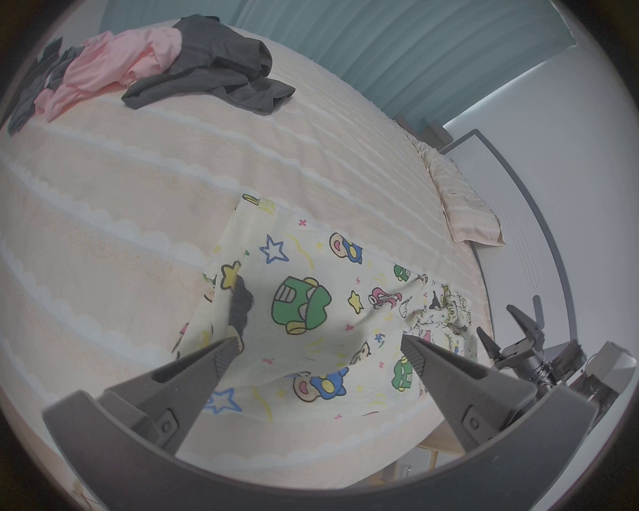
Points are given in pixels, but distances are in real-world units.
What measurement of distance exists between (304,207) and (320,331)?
132 millimetres

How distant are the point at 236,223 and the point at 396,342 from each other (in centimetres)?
21.6

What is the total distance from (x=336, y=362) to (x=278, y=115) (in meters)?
0.350

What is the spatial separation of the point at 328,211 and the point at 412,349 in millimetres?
175

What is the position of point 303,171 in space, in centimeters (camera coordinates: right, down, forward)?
(-2.0, -11.0, 21.3)

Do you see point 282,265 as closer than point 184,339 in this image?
No

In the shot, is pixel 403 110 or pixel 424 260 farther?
pixel 403 110

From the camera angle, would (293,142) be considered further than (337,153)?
No

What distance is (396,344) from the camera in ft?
0.606

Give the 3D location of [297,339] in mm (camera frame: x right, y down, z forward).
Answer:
(-17, 67, 127)

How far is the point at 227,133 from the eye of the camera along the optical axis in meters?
0.169

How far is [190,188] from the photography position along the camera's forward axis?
5.02 inches

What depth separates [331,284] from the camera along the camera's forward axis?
163 millimetres

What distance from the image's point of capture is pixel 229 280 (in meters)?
0.117

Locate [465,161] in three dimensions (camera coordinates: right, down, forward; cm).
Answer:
(101.6, -65.5, 87.1)

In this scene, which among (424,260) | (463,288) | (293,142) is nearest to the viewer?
(293,142)

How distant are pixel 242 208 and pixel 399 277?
0.228 meters

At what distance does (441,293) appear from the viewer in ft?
1.046

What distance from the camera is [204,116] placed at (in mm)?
158

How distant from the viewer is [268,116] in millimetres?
221

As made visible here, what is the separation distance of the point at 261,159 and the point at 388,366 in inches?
11.07

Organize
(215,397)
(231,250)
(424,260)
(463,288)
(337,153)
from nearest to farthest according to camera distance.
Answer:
(215,397) < (231,250) < (337,153) < (424,260) < (463,288)

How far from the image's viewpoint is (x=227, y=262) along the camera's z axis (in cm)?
12.2
